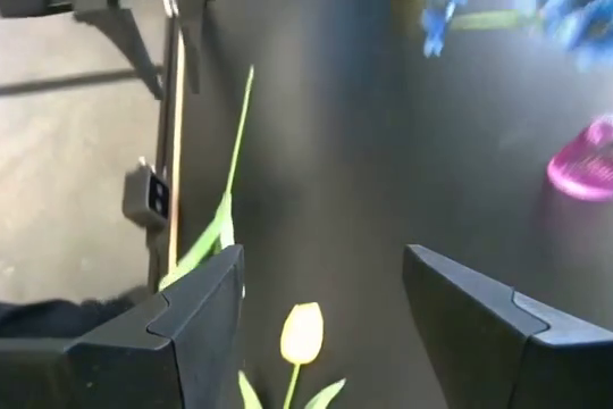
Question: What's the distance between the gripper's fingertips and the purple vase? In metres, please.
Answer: 0.329 m

